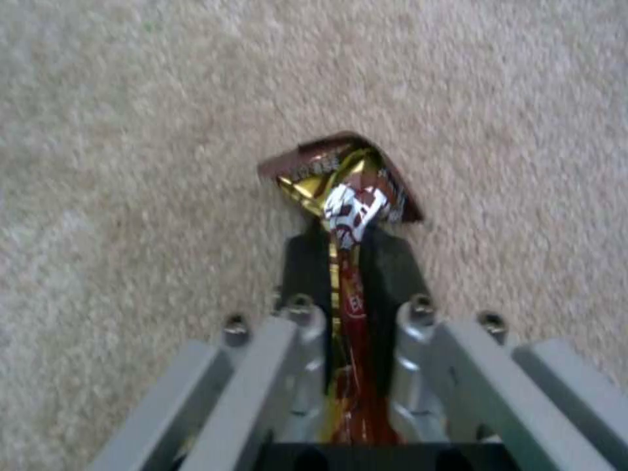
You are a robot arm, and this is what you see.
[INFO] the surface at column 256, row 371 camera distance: 6.5 centimeters
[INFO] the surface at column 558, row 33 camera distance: 17.5 centimeters
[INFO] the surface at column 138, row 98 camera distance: 13.6 centimeters
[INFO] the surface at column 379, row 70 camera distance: 15.5 centimeters
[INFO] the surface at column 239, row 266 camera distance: 12.7 centimeters
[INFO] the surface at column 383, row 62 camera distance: 15.6 centimeters
